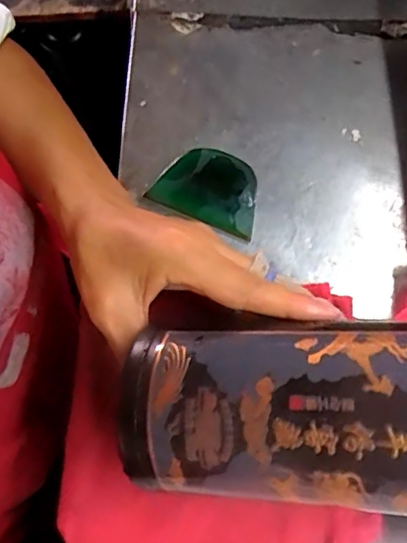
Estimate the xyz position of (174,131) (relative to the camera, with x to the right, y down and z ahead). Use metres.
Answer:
(-0.022, -0.109, 0.421)

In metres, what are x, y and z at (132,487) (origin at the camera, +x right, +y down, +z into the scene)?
(-0.036, 0.111, 0.290)

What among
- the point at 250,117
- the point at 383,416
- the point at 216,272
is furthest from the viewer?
the point at 250,117

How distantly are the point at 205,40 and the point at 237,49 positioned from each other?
29mm

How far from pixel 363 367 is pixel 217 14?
1.195ft

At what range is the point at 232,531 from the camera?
0.29 metres

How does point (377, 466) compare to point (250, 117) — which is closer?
point (377, 466)

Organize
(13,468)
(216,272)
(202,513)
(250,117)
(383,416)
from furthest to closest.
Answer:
(250,117), (13,468), (202,513), (216,272), (383,416)

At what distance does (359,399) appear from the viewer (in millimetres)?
213

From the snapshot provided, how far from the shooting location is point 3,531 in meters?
0.42

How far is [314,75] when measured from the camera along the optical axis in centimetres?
44.1

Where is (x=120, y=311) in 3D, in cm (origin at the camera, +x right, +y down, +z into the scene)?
(-4.1, 2.0, 27.5)

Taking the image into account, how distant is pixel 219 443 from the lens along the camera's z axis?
0.752 ft

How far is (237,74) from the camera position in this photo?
17.37 inches

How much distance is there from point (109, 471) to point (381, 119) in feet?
1.05

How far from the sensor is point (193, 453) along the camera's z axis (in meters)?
0.23

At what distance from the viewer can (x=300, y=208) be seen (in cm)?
39.5

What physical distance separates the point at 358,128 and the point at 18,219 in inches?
10.26

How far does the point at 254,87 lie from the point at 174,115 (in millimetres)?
70

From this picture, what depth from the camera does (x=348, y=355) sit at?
0.22 m

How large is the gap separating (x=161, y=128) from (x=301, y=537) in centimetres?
29.4

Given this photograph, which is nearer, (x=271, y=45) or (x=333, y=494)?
(x=333, y=494)

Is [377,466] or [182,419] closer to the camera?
[377,466]
